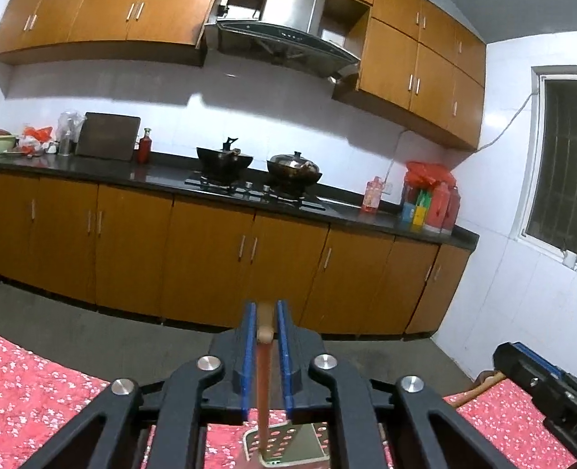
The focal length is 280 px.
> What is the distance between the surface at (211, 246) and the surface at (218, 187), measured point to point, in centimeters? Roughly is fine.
About 30 centimeters apart.
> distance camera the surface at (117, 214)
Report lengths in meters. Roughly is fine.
1.11 meters.
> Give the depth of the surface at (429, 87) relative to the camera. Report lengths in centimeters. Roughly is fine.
I'd estimate 150 centimeters.
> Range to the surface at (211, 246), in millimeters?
Around 1270 millimeters.
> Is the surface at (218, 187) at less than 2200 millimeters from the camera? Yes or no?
Yes.
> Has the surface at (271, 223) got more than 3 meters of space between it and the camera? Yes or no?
No.
